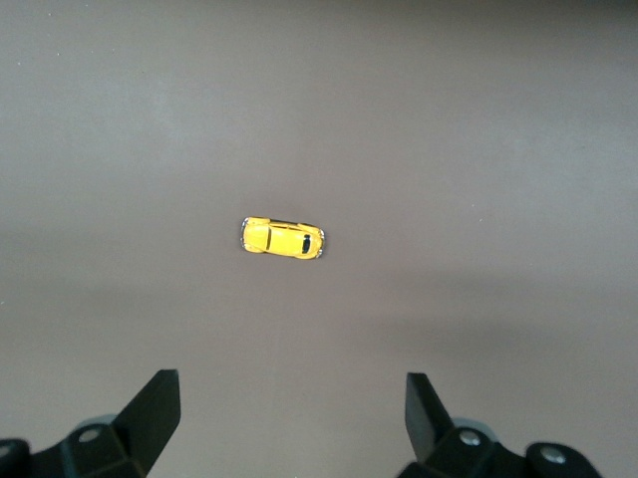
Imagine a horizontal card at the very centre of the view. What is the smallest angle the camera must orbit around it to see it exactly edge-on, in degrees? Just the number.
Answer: 82
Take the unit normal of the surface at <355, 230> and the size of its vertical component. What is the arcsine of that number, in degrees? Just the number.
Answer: 90
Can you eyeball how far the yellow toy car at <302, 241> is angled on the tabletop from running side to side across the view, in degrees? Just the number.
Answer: 8
